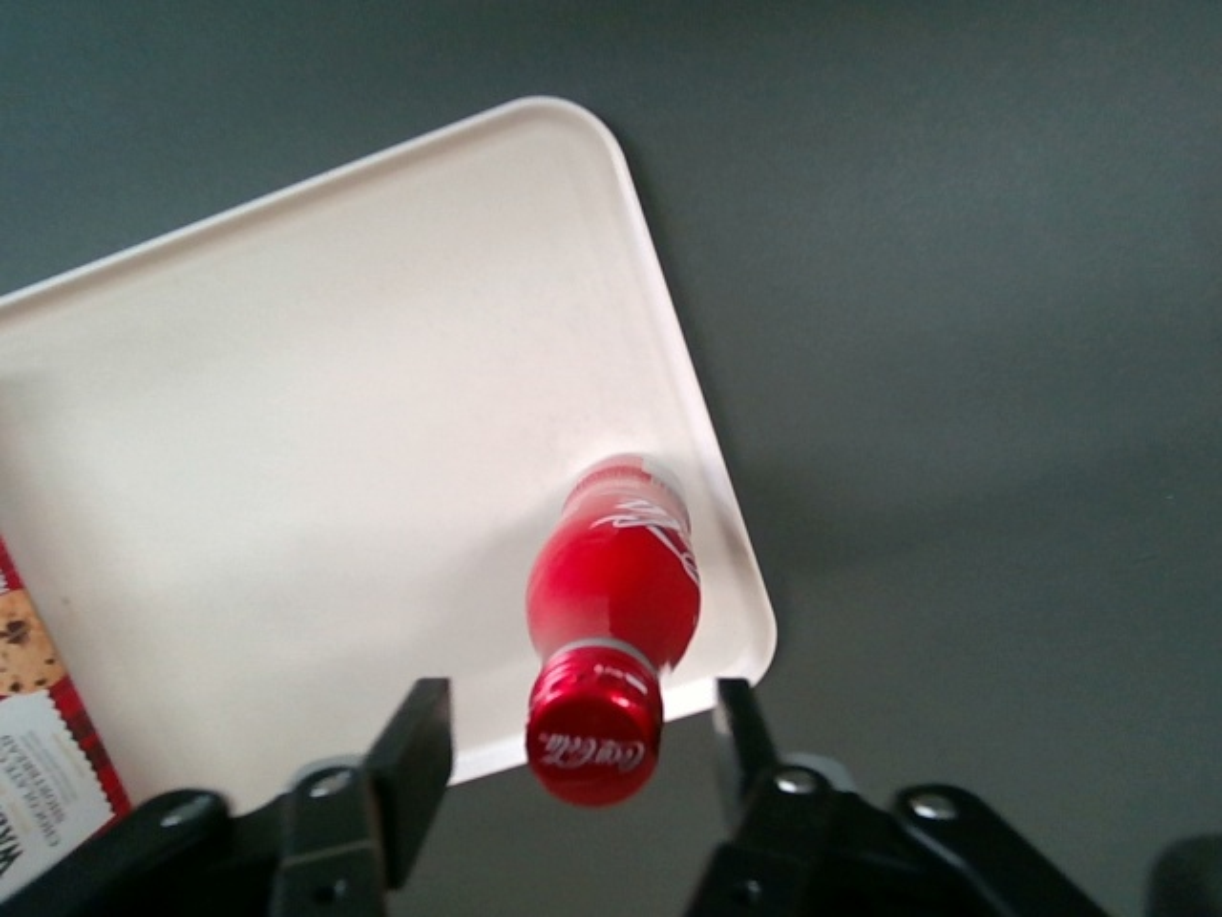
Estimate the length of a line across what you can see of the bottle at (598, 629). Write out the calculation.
True size ≈ 4.5 cm
Endpoints: (526, 608), (681, 654)
Size in the image = sqrt((681 - 526)^2 + (654 - 608)^2) = 162 px
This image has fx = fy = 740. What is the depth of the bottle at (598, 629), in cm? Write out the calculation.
Distance from the camera = focal length * true size / size in the image = 740 * 4.5 / 162 = 20.6 cm
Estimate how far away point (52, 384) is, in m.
0.320
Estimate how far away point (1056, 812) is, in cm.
34.4
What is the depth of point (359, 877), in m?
0.085
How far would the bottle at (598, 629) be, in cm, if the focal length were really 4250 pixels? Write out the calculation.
Distance from the camera = focal length * true size / size in the image = 4250 * 4.5 / 162 = 118.1 cm
